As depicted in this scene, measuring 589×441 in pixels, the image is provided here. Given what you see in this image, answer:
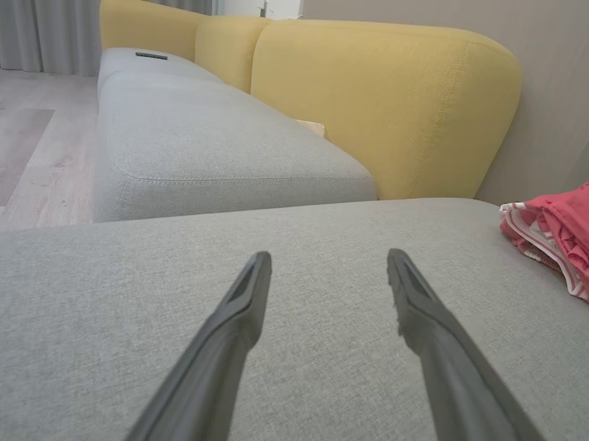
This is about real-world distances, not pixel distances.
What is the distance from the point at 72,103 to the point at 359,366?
2.52 meters

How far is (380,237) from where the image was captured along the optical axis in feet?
1.09

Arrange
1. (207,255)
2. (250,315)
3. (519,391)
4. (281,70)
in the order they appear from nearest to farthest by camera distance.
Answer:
(250,315), (519,391), (207,255), (281,70)

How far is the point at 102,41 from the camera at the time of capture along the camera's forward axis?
225.8 centimetres

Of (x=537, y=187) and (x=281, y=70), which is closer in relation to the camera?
(x=537, y=187)

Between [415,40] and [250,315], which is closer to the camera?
[250,315]

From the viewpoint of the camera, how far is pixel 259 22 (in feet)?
4.89

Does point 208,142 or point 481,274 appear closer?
point 481,274

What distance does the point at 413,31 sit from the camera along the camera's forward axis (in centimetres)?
69.4

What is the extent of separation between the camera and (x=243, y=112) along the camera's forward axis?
0.87 m

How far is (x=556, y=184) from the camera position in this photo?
66.2 cm

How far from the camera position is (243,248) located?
0.904 feet

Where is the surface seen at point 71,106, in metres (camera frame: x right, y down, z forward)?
(-1.371, -0.705, 1.973)

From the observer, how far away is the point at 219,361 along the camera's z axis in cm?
6.7

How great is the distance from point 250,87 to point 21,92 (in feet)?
5.53

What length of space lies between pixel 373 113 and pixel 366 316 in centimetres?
67.3

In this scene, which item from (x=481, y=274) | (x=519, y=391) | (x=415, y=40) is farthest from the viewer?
(x=415, y=40)

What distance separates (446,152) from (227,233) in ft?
1.90

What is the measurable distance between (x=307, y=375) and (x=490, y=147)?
0.80 metres

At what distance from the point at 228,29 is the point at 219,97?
0.95 m

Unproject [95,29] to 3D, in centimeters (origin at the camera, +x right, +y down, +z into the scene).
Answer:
(-177.6, -171.1, 284.4)

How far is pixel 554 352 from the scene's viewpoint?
209mm

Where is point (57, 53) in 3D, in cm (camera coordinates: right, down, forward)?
(-208.9, -147.7, 281.5)
